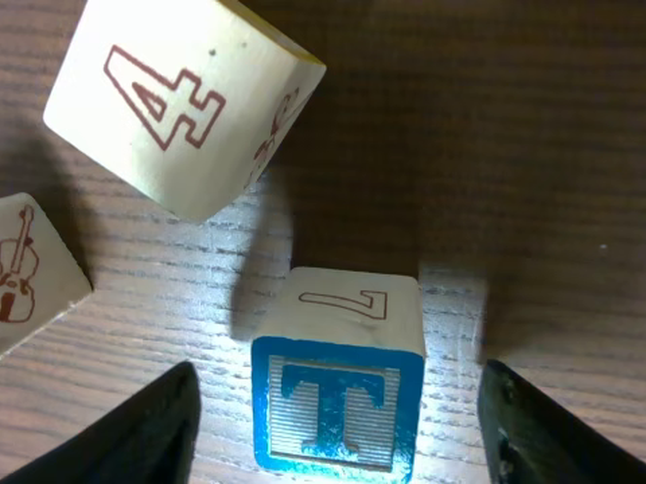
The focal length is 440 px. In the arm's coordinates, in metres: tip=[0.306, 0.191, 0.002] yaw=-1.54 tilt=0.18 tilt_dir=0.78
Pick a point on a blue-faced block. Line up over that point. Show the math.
Blue-faced block: pixel (338, 343)
Spot straight below the gripper: (331, 400)
Offset right in the image ≈ 0.003 m
Offset up in the image ≈ 0.021 m
Image right, in the arm's axes = (cos(yaw), sin(yaw)) = (cos(-1.54), sin(-1.54)) = (0.031, -1.000)
Image up, in the arm's axes = (-sin(yaw), cos(yaw)) = (1.000, 0.031)
Move = offset right × image right + offset up × image up = 0.003 × (0.031, -1.000) + 0.021 × (1.000, 0.031) = (0.021, -0.002) m
New position = tip + move = (0.306, 0.191) + (0.021, -0.002) = (0.327, 0.189) m
Length of the move = √(0.021² + (-0.002)²) = 0.021 m
Lined up to begin with (within 0.02 m)? 0.021 ≥ 0.02, so no
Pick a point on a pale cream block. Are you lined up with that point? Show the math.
Pale cream block: pixel (185, 82)
Spot straight below the gripper: (331, 400)
Offset right in the image ≈ -0.019 m
Offset up in the image ≈ 0.064 m
Image right, in the arm's axes = (cos(yaw), sin(yaw)) = (cos(-1.54), sin(-1.54)) = (0.031, -1.000)
Image up, in the arm's axes = (-sin(yaw), cos(yaw)) = (1.000, 0.031)
Move = offset right × image right + offset up × image up = -0.019 × (0.031, -1.000) + 0.064 × (1.000, 0.031) = (0.063, 0.021) m
New position = tip + move = (0.306, 0.191) + (0.063, 0.021) = (0.369, 0.212) m
Length of the move = √(0.063² + 0.021²) = 0.066 m
Lined up (within 0.02 m)? 0.066 ≥ 0.02, so no
